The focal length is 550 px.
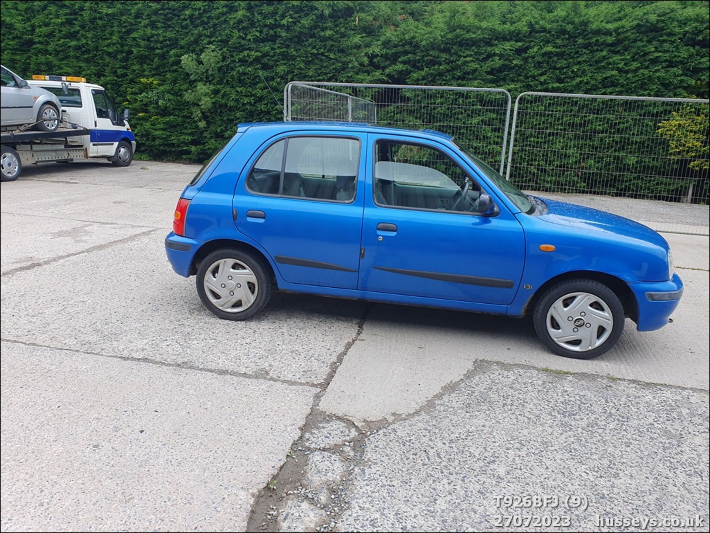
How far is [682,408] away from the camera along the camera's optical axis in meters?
3.49

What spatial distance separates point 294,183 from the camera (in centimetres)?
451

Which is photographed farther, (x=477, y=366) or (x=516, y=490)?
(x=477, y=366)

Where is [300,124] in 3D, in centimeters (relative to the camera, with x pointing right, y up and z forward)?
(-46, 119, 461)

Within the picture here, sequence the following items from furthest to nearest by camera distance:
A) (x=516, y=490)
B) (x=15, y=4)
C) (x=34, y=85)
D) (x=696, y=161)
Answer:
(x=15, y=4) > (x=34, y=85) > (x=696, y=161) > (x=516, y=490)

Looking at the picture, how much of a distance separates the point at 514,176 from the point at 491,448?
26.2ft

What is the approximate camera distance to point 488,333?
4.67 m

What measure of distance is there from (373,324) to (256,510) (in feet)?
8.08

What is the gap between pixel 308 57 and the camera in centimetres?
1473

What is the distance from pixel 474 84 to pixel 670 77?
4011 mm

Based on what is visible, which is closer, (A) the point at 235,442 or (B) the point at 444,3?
(A) the point at 235,442

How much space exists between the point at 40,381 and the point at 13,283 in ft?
7.36

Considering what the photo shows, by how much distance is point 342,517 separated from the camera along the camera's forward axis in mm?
2459

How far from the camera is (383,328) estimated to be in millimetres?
4680

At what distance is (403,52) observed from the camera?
13.6m

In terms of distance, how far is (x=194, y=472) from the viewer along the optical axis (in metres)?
2.66

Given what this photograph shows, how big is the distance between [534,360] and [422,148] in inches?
74.0

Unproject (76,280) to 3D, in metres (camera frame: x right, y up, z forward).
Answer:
(-2.74, -0.14, 5.41)

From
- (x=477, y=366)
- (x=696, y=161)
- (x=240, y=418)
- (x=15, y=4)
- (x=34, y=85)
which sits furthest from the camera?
(x=15, y=4)

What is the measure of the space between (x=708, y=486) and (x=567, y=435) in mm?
703

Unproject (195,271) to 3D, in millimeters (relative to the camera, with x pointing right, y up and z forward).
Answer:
(-1394, -42, 4785)

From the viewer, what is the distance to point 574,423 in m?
3.29

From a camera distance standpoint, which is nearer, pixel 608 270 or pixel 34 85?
pixel 608 270
